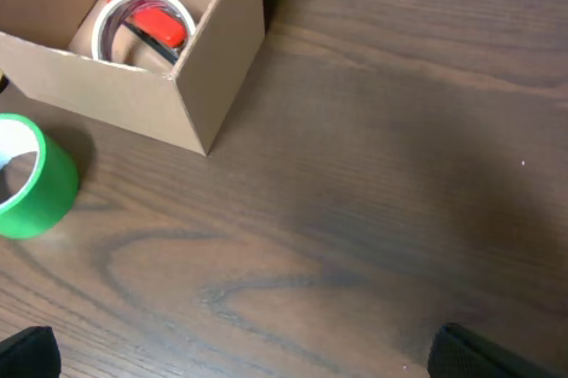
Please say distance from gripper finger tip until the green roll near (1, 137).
around 31.4 cm

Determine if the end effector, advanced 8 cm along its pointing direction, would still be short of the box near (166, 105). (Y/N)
Y

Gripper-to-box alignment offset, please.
left: 5.3 cm / up: 2.6 cm

